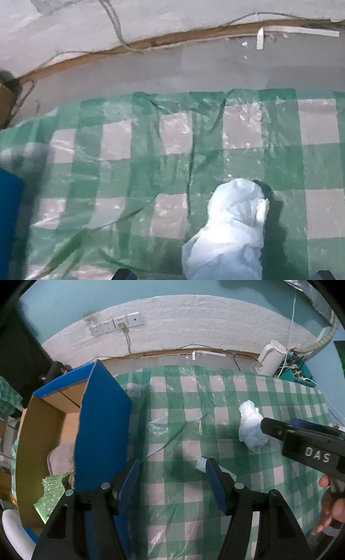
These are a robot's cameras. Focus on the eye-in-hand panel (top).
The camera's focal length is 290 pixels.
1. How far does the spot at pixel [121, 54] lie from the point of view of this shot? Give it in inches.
37.5 in
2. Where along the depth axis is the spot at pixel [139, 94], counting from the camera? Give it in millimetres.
267 mm
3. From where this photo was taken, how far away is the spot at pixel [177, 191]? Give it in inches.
8.9 in
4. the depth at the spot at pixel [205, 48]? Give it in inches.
32.6 in
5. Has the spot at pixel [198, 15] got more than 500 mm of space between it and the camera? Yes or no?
yes
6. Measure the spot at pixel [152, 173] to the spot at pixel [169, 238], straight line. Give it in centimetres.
5.5 cm
